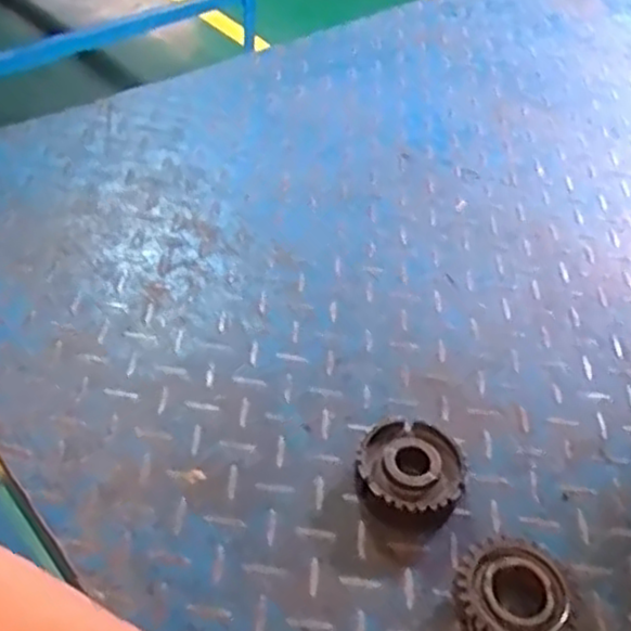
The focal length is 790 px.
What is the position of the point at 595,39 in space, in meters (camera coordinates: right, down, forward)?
(0.366, -0.360, 1.016)

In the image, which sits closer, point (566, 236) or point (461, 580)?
point (461, 580)

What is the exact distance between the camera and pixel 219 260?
0.66 meters

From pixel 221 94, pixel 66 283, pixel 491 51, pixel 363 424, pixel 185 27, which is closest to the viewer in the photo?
pixel 363 424

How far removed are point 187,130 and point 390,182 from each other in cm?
22.2

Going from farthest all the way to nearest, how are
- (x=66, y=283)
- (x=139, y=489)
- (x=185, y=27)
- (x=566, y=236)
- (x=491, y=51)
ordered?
(x=185, y=27) → (x=491, y=51) → (x=566, y=236) → (x=66, y=283) → (x=139, y=489)

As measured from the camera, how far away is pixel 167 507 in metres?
0.48

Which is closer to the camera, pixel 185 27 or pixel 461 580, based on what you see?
pixel 461 580

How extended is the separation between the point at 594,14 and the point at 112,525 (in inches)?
36.97

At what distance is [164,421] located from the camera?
53.0 centimetres

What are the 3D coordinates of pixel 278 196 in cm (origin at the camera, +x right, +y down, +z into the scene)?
(-3.7, -11.6, 77.0)

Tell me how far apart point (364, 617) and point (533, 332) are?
0.28 metres

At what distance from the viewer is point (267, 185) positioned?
30.75 inches

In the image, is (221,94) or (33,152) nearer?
(33,152)

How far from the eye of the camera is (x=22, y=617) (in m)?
0.31

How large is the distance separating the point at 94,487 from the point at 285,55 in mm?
631

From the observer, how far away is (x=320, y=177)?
81.4 cm

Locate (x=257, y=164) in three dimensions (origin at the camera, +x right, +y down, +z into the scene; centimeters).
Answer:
(-6.0, -15.5, 80.7)

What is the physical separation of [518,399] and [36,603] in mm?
368

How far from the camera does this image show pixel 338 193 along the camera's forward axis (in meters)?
0.77

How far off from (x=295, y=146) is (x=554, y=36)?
0.43 metres

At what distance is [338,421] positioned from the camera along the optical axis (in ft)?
1.79

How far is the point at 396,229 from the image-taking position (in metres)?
0.71
